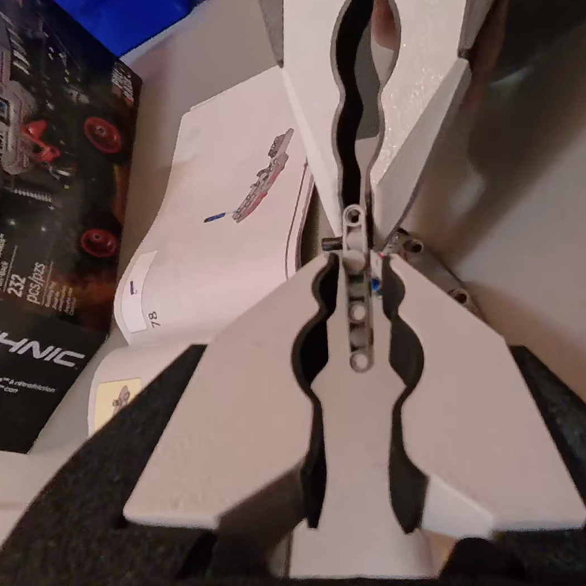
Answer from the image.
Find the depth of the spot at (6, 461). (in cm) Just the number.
32.2
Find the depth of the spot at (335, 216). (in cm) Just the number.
15.7
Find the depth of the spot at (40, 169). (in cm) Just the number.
31.7
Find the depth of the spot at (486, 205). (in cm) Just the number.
18.2
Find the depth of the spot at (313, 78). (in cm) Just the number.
15.2
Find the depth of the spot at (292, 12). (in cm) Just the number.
15.4
